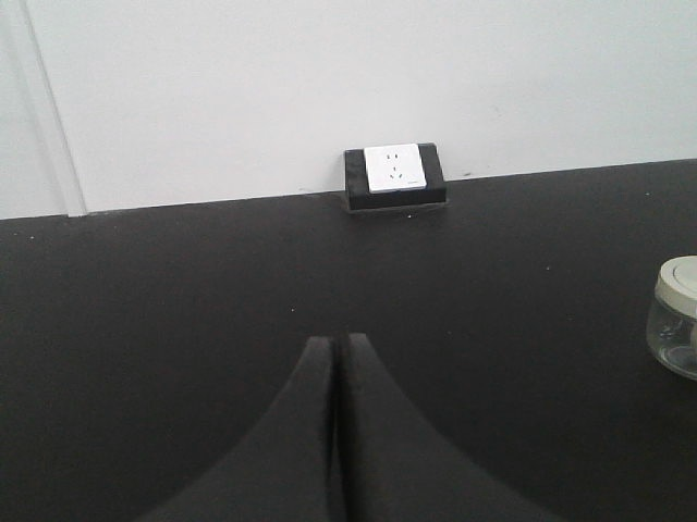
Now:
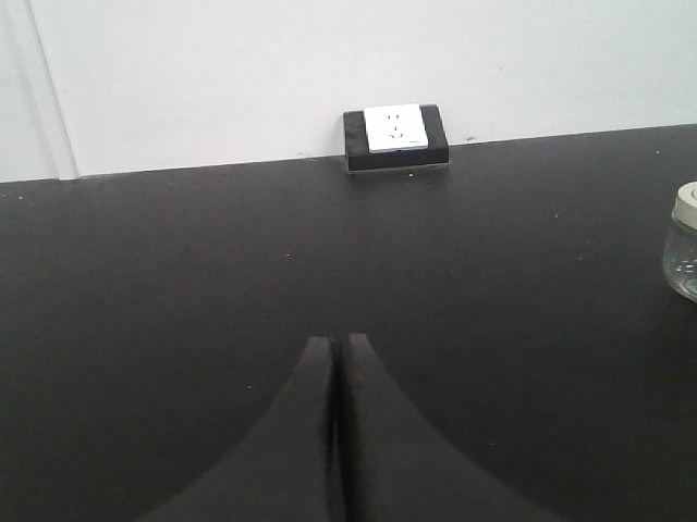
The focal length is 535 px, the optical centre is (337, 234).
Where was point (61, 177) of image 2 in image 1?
[70, 214]
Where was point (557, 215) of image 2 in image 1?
[548, 267]
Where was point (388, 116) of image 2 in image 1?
[387, 156]
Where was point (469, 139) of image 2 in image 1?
[466, 175]
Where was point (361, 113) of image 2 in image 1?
[361, 152]
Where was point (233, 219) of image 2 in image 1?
[238, 265]
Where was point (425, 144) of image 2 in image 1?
[423, 184]
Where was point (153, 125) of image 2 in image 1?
[159, 162]
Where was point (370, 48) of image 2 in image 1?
[371, 90]
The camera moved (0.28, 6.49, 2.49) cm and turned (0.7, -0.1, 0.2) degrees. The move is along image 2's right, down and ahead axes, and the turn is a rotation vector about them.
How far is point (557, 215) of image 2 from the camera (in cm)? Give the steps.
Match in image 1: (548, 267)
Lens distortion: small
Without the rotation = (548, 267) rotated by (-0.7, 0.1, -0.2) degrees = (549, 273)
Parallax in y = 273 − 215 = 58 px
Pixels from centre = 273 − 234 = 39 px
Depth = (focal length × move down − pixels from centre × move ahead) / parallax = (535 × 6.49 − 39 × 2.49) / 58 = (3472.15 − 97.11) / 58 = 3375.04 / 58 = 58.2 cm
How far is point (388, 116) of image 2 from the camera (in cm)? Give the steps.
Match in image 1: (387, 156)
Lens distortion: small
Without the rotation = (387, 156) rotated by (-0.7, 0.1, -0.2) degrees = (388, 162)
Parallax in y = 162 − 116 = 46 px
Pixels from centre = 162 − 234 = -72 px
Depth = (focal length × move down − pixels from centre × move ahead) / parallax = (535 × 6.49 − (-72) × 2.49) / 46 = (3472.15 − (-179.28)) / 46 = 3651.43 / 46 = 79.4 cm
